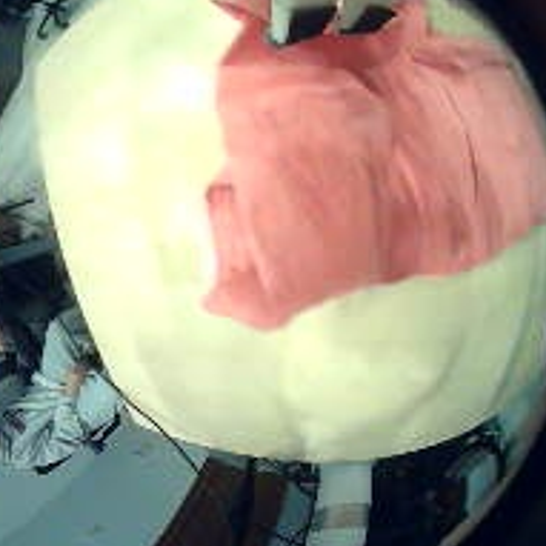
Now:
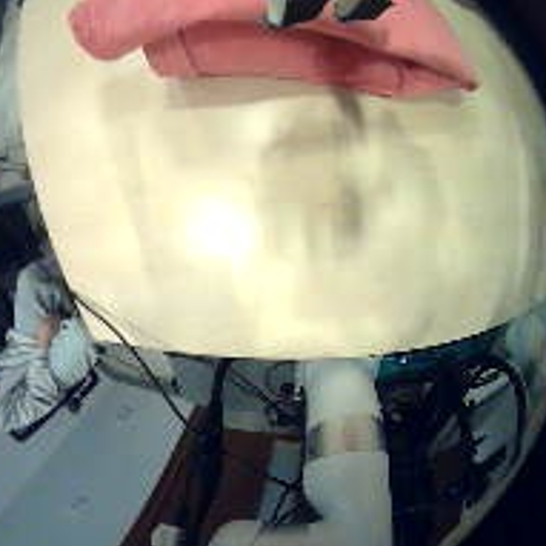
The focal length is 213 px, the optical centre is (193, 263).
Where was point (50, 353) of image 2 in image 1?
[77, 399]
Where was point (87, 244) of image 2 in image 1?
[137, 367]
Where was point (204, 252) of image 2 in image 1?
[250, 401]
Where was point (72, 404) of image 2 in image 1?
[95, 444]
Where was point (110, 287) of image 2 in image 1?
[158, 400]
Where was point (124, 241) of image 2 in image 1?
[176, 377]
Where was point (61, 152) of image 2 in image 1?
[108, 288]
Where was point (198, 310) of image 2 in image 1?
[239, 430]
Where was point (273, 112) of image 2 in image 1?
[329, 317]
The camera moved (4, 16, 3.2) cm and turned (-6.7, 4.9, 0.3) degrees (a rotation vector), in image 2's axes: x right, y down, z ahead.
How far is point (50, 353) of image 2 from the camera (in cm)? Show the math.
Match in image 1: (77, 399)
Lens distortion: too large to triangulate
Depth: about 79.0 cm
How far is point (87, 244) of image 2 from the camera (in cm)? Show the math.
Match in image 1: (137, 367)
Lens distortion: too large to triangulate
Depth: about 29.7 cm
